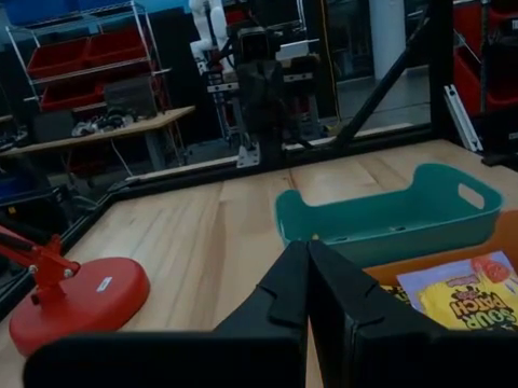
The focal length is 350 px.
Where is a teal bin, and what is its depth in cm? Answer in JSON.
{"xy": [424, 231], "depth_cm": 29.1}
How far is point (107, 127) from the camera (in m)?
2.653
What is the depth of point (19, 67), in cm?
343.9
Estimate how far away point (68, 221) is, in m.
2.261
